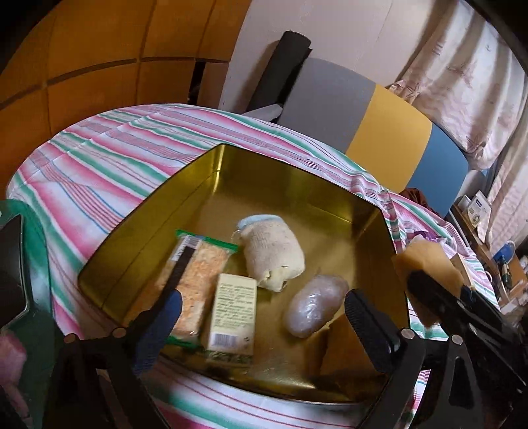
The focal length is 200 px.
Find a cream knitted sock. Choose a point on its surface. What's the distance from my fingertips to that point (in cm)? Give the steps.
Where the fingertips would meet: at (262, 283), depth ~ 13.1 cm
Cream knitted sock: at (272, 252), depth ~ 17.3 cm
Forward = object depth - fingertip depth = 17.3 - 13.1 = 4.2 cm
Right of the fingertips ~ 0.8 cm
Down from the fingertips ~ -1.6 cm
Straight-line distance = sqrt(forward**2 + right**2 + down**2) = sqrt(4.2**2 + 0.8**2 + (-1.6)**2) = 4.6 cm
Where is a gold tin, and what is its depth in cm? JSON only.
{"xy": [138, 211], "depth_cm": 15.5}
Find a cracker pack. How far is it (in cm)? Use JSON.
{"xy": [201, 274], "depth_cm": 15.7}
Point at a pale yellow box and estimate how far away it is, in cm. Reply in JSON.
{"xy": [232, 316], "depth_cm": 12.9}
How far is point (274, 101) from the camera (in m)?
0.928
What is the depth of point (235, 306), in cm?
13.5
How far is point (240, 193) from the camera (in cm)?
29.1
